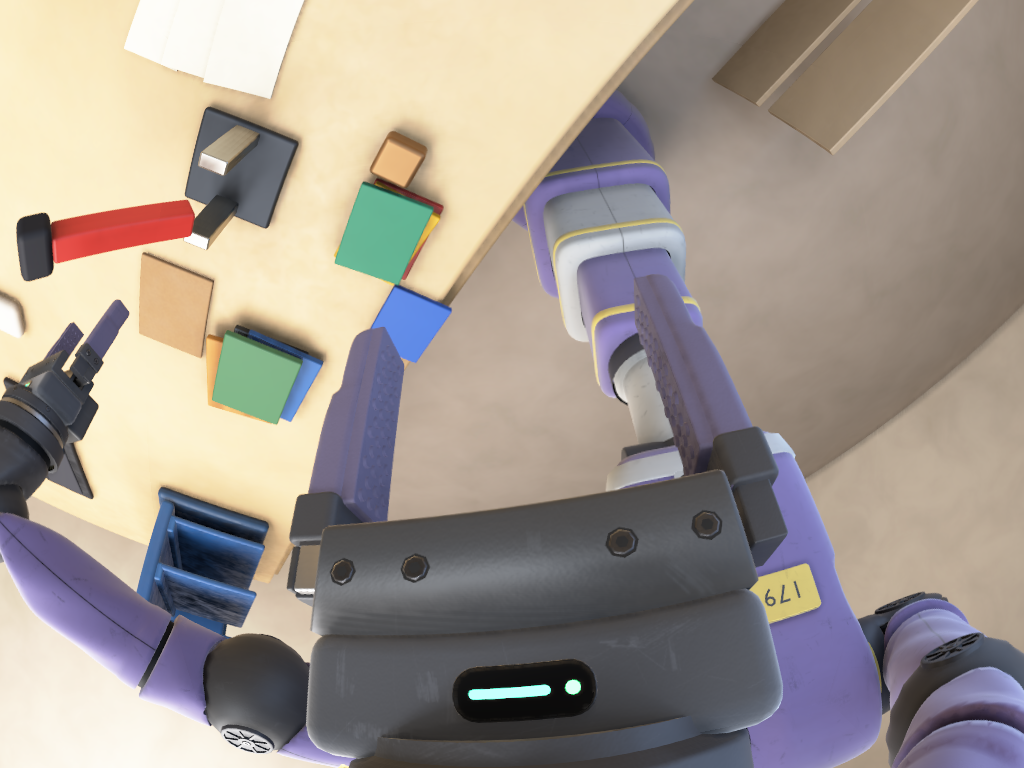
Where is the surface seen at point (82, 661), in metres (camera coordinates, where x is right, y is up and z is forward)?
(-2.229, -1.440, 1.363)

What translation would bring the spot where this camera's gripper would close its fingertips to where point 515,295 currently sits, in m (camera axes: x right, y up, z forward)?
(0.012, 0.275, 1.394)

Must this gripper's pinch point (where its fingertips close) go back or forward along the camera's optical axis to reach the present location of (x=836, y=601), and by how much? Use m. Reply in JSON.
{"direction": "forward", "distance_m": 0.151}

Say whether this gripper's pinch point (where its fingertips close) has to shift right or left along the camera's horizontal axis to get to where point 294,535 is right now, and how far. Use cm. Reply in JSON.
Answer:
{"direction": "left", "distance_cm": 4.3}

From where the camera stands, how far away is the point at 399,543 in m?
0.070

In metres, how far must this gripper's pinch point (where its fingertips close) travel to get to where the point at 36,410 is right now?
0.328

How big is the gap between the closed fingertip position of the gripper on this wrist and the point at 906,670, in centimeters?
28.5

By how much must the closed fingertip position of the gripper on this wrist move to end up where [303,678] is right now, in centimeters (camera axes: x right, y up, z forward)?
(-13.1, -20.3, 10.3)

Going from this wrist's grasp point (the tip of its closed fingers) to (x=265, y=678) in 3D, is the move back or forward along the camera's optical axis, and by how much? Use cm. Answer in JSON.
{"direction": "forward", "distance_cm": 8.1}

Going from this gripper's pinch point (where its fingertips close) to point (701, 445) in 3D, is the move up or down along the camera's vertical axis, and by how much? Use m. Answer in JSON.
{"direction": "down", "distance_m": 0.029}

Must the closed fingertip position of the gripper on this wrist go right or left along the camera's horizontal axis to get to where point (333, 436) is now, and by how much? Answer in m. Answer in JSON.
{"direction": "left", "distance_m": 0.041}

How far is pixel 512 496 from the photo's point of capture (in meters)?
2.549

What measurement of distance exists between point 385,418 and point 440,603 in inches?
2.39

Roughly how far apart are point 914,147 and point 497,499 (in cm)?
259.2

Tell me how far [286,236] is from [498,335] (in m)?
1.139

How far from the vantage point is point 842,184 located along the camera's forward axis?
1.198 m

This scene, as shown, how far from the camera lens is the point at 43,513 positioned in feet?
5.327

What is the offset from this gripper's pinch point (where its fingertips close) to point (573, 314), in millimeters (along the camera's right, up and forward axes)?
(96, 92, 592)

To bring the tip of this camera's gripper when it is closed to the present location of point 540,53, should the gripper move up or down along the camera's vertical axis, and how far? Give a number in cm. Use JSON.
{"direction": "up", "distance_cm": 32.8}

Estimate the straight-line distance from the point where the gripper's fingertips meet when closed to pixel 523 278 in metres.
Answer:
1.383
